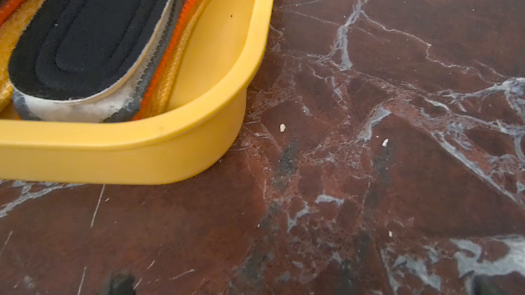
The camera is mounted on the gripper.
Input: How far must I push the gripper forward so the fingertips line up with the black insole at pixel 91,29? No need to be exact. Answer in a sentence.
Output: Along the tool axis, the black insole at pixel 91,29 sits beyond the tool tip by 11 cm.
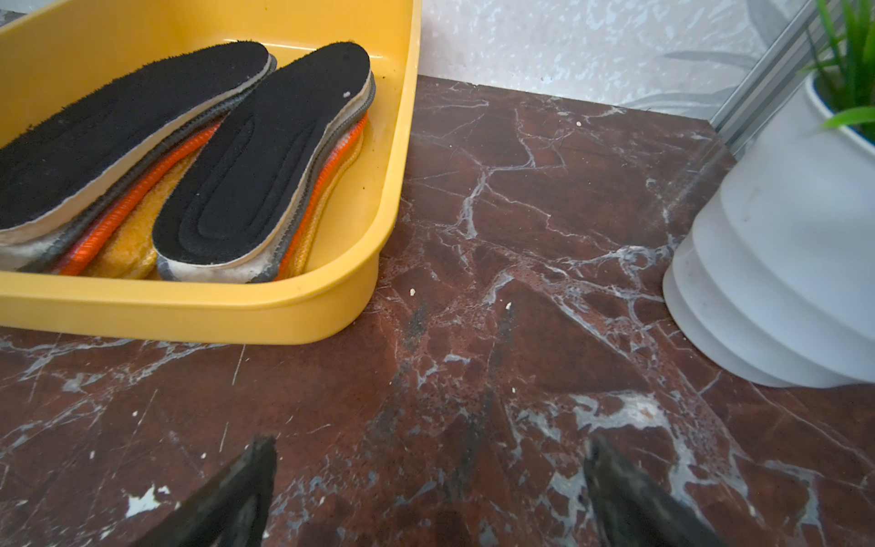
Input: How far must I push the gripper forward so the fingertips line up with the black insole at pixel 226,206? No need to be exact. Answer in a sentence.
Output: Along the tool axis, the black insole at pixel 226,206 sits beyond the tool tip by 10 cm.
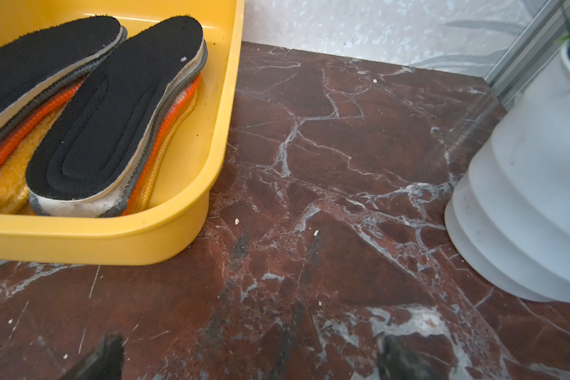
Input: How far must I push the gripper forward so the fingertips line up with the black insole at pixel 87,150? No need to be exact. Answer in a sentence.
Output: Along the tool axis, the black insole at pixel 87,150 sits beyond the tool tip by 11 cm.
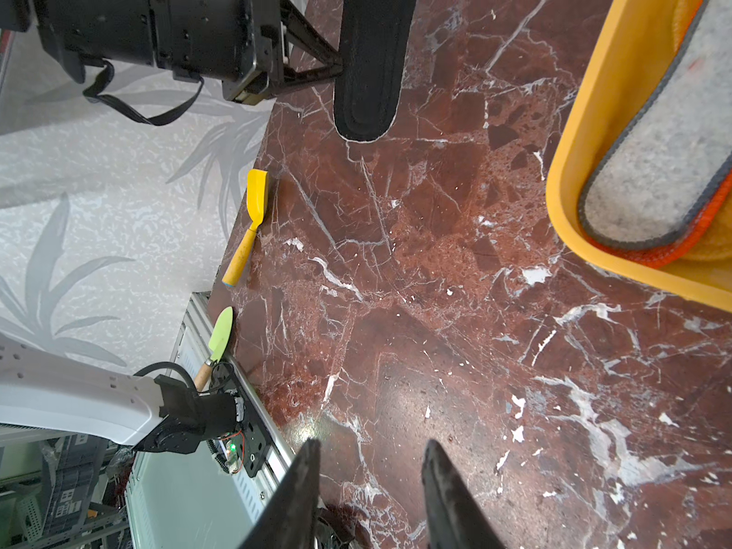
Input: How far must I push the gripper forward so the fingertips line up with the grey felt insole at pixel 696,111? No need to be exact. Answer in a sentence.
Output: Along the tool axis, the grey felt insole at pixel 696,111 sits beyond the tool tip by 15 cm.
